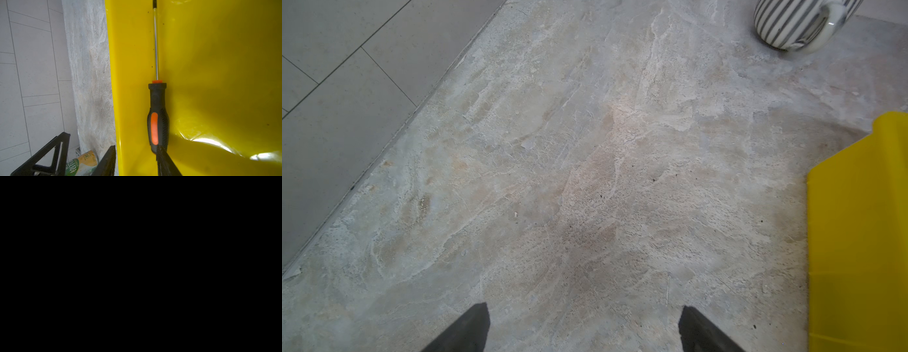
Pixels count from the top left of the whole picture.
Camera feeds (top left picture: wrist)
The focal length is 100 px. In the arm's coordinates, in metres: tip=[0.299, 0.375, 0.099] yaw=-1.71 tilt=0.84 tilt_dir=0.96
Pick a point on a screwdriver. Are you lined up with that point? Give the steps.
Screwdriver: pixel (158, 116)
Going straight down, the gripper lands at: (158, 132)
Offset right in the image ~ -0.003 m
Offset up in the image ~ 0.019 m
Image right, in the arm's axes = (cos(yaw), sin(yaw)) = (cos(-1.71), sin(-1.71)) = (-0.139, -0.990)
Image up, in the arm's axes = (-sin(yaw), cos(yaw)) = (0.990, -0.139)
Move = offset right * image right + offset up * image up = -0.003 * (-0.139, -0.990) + 0.019 * (0.990, -0.139) = (0.019, 0.000) m
New position = tip + move = (0.299, 0.375) + (0.019, 0.000) = (0.318, 0.375) m
Distance to move = sqrt(0.019**2 + 0.000**2) = 0.019 m
Lined up (within 0.02 m)? 0.019 < 0.02, so yes
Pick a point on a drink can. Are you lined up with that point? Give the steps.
Drink can: pixel (82, 163)
Going straight down, the gripper lands at: (158, 132)
Offset right in the image ~ -0.277 m
Offset up in the image ~ -0.195 m
Image right, in the arm's axes = (cos(yaw), sin(yaw)) = (cos(-1.71), sin(-1.71)) = (-0.139, -0.990)
Image up, in the arm's axes = (-sin(yaw), cos(yaw)) = (0.990, -0.139)
Move = offset right * image right + offset up * image up = -0.277 * (-0.139, -0.990) + (-0.195) * (0.990, -0.139) = (-0.155, 0.301) m
New position = tip + move = (0.299, 0.375) + (-0.155, 0.301) = (0.144, 0.676) m
Distance to move = sqrt((-0.155)**2 + 0.301**2) = 0.339 m
Lined up (within 0.02 m)? 0.339 >= 0.02, so no
